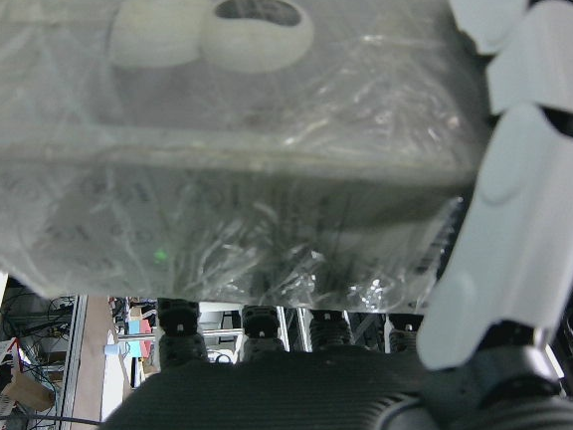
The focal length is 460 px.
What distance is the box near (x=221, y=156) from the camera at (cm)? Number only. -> 10.5
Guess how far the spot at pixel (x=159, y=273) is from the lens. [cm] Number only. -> 15.0
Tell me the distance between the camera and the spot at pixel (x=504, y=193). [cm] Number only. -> 8.0
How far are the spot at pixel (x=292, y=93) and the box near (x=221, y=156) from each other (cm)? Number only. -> 2.5
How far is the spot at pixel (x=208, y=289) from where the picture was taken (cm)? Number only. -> 15.7
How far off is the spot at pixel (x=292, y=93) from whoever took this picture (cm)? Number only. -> 11.3
